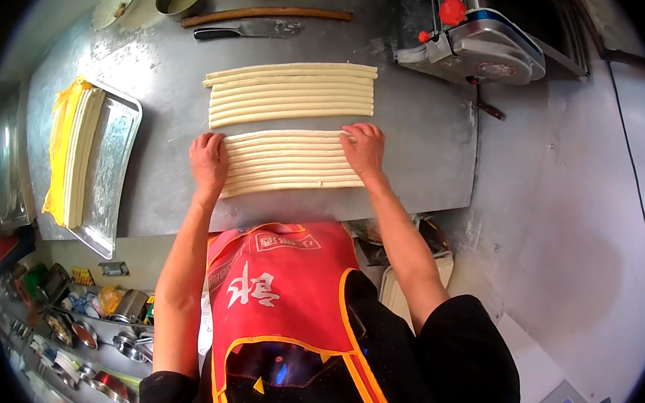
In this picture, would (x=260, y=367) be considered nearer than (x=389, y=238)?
Yes

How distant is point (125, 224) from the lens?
0.508 m

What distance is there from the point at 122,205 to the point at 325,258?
59.3cm

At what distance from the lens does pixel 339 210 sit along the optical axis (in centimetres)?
63.8

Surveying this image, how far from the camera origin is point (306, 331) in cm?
22.1

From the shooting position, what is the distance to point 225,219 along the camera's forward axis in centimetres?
56.7

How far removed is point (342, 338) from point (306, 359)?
0.152 ft

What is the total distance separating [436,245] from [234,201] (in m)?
0.805

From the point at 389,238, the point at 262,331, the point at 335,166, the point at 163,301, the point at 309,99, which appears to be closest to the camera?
the point at 262,331

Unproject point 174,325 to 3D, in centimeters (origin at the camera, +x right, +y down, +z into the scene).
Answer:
(-21.3, 17.4, 24.6)

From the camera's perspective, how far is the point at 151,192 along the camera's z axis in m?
0.493

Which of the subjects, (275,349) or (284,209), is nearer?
(275,349)

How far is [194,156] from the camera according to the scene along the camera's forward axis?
1.471 feet

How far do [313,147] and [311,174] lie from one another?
0.223ft

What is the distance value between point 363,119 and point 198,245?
47.9 centimetres

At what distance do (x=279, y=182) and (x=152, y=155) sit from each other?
1.151 ft

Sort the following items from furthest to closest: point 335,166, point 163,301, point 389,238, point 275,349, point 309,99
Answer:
1. point 335,166
2. point 309,99
3. point 389,238
4. point 163,301
5. point 275,349

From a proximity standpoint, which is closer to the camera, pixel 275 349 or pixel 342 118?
pixel 275 349

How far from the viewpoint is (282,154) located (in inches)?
21.55

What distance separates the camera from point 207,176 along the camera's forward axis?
436 millimetres

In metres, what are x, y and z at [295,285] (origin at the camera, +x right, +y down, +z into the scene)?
(-0.039, 0.119, 0.314)

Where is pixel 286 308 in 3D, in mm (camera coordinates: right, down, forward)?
(-43, 127, 252)

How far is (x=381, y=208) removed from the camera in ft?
1.579
